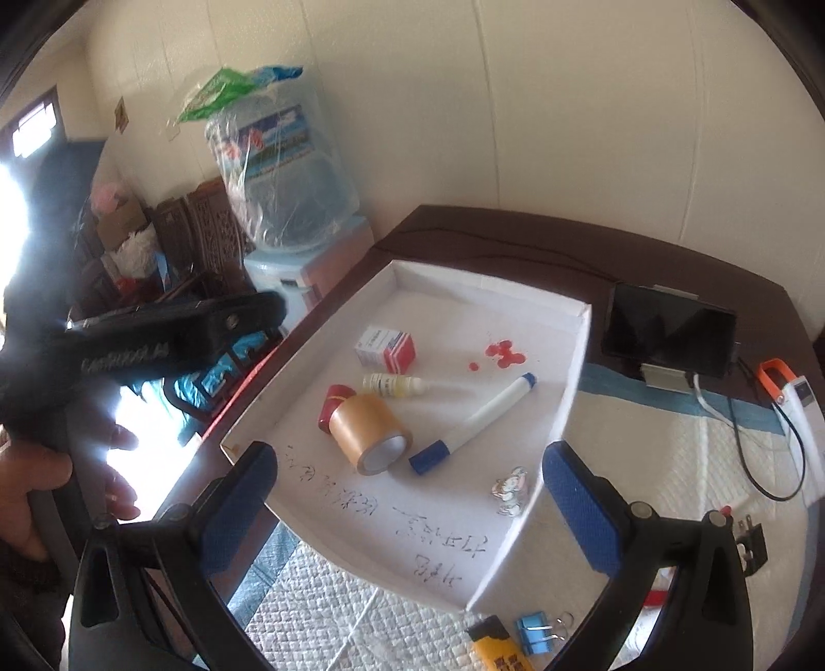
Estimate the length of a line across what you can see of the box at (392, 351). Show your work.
Real span ≈ 6.0 cm
Endpoints: (355, 346), (415, 355)
Span in pixels = √((415 − 355)² + (355 − 346)²) = 61 px
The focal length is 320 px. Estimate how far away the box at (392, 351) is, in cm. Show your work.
Distance from the camera = focal length × real span / span in pixels = 320 × 6.0 / 61 = 31.5 cm
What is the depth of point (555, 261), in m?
0.410
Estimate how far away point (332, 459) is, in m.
0.264
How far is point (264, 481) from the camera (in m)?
0.092
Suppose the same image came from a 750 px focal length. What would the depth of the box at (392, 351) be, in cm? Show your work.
Distance from the camera = focal length × real span / span in pixels = 750 × 6.0 / 61 = 73.8 cm
